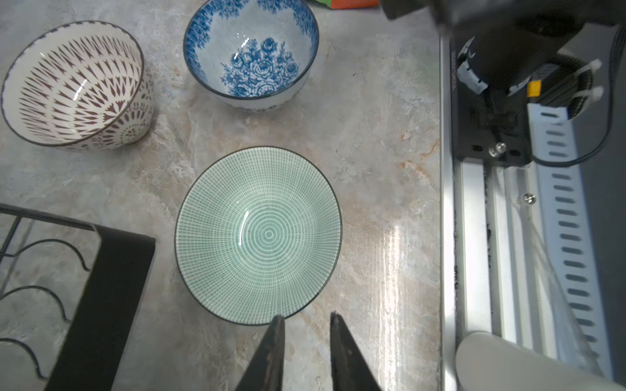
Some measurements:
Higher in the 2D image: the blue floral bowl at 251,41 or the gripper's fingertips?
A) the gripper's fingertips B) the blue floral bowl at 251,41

B)

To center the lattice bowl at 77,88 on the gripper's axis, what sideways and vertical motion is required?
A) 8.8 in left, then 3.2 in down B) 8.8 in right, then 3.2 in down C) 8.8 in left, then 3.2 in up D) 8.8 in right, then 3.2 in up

C)

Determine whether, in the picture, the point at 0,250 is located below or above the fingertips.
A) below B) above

B)

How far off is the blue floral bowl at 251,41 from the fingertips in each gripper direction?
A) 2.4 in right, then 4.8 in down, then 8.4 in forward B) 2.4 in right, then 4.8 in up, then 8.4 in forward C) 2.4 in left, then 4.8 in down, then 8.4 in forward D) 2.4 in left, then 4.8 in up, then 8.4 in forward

D)

